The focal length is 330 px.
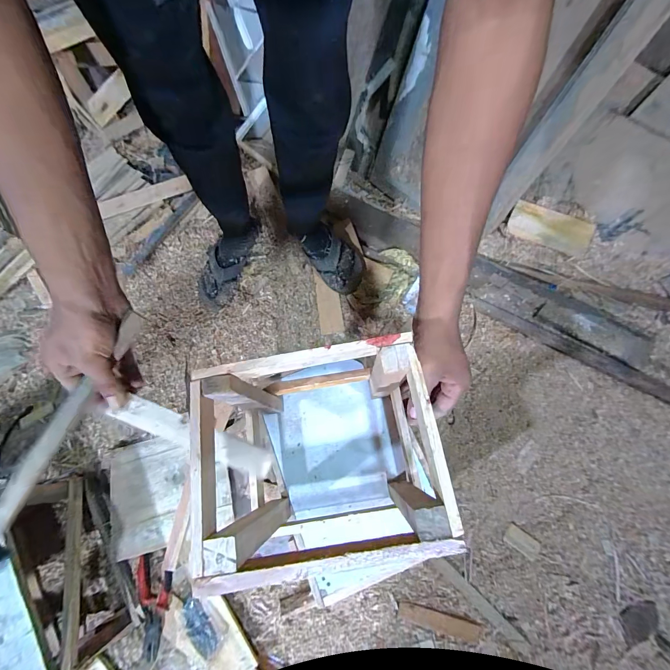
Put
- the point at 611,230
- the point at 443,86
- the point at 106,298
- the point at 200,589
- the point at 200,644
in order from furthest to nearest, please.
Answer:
1. the point at 611,230
2. the point at 200,644
3. the point at 106,298
4. the point at 443,86
5. the point at 200,589

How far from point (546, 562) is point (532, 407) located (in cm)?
30.2

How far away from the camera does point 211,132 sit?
546 mm

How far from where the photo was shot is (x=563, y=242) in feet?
2.812

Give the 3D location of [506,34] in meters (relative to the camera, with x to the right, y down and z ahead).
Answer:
(0.117, -0.205, 0.224)

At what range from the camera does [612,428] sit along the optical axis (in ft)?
2.332

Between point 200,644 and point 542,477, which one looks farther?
point 542,477

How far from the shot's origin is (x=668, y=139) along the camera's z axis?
2.548ft

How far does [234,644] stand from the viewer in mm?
588

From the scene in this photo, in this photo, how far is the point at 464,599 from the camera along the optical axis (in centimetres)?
63.4

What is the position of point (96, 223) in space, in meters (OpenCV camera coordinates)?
(-0.229, -0.107, 0.315)

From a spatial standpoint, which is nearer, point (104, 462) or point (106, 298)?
point (106, 298)

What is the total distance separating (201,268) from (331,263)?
357mm

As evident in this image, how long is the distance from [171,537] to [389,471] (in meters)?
0.494

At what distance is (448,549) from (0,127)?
1.504ft

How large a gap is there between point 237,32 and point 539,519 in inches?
52.55

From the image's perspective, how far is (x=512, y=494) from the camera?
70.7 centimetres

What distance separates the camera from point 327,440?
1.497ft

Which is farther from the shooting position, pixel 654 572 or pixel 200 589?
pixel 654 572

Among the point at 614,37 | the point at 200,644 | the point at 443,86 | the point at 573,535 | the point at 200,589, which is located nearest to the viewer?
the point at 200,589

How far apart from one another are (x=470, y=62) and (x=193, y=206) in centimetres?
84.8

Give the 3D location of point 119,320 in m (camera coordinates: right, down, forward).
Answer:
(-0.224, -0.015, 0.342)

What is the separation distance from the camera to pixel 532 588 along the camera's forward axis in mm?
632
